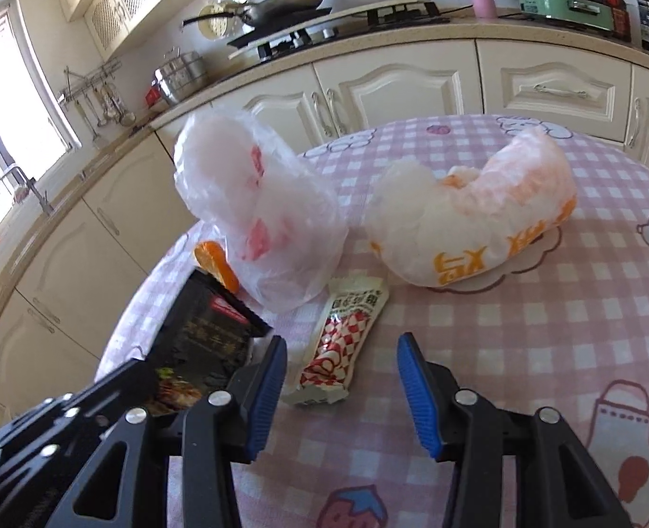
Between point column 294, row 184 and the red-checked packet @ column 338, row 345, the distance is 3.2 in.
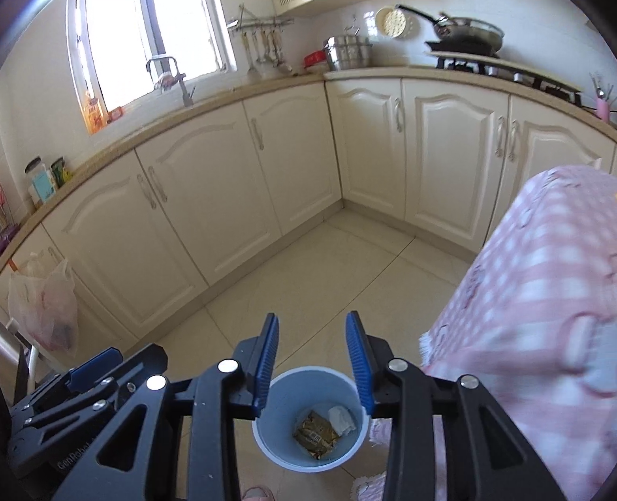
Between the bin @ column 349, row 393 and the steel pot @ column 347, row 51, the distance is 60.8 in.
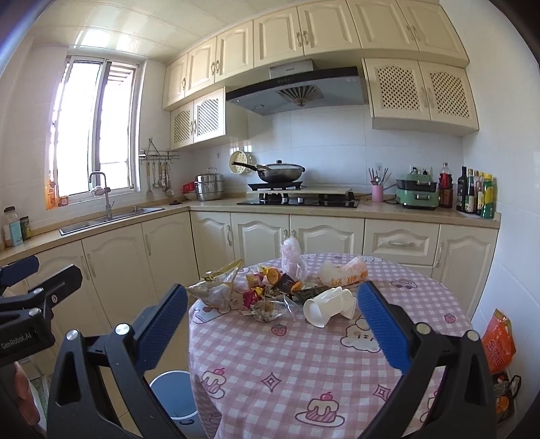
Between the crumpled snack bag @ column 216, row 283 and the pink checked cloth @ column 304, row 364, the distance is 8.4 in.
